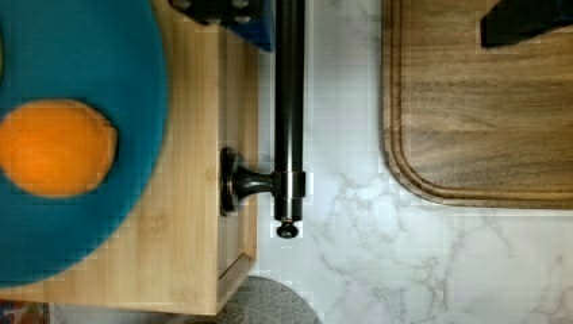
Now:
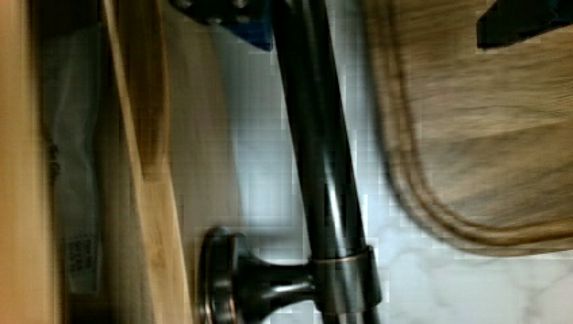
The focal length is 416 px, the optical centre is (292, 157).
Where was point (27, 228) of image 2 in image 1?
[207, 131]
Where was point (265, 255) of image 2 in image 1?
hidden
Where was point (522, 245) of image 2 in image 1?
[455, 199]
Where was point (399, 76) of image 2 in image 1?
[398, 84]
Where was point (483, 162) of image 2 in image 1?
[440, 146]
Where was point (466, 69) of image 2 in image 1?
[440, 87]
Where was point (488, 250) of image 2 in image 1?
[433, 198]
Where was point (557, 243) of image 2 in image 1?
[476, 202]
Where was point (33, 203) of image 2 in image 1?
[211, 120]
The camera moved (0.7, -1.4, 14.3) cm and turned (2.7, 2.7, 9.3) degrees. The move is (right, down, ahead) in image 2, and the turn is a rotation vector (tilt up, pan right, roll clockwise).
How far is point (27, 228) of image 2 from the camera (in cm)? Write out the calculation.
Match in image 1: (207, 131)
Lens distortion: small
With the camera's turn undone = (207, 131) rotated by (-2.7, -2.7, -9.3) degrees = (185, 166)
Shift in x = 185 - 27 = 158 px
Pixels from centre = 185 - 292 = -107 px
Depth = (focal length * move right - pixels from centre * move ahead) / shift = (416 * 0.7 - (-107) * 14.3) / 158 = (291.2 - (-1530.1)) / 158 = 1821.3 / 158 = 11.5 cm
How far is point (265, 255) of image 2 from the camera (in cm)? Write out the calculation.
Match in image 1: hidden, so can't triangulate
Depth ~ 24.5 cm
